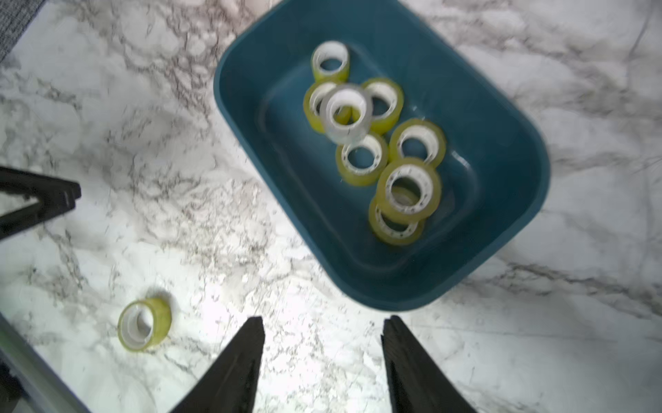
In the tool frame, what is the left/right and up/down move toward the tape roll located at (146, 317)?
To line the gripper up with the tape roll located at (146, 317) in its own frame, it should move 18.3 cm to the left and 11.7 cm down.
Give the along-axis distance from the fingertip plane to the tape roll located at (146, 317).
Moving straight along its axis, the tool tip reaches the level of the tape roll located at (146, 317) after 9.9 cm.
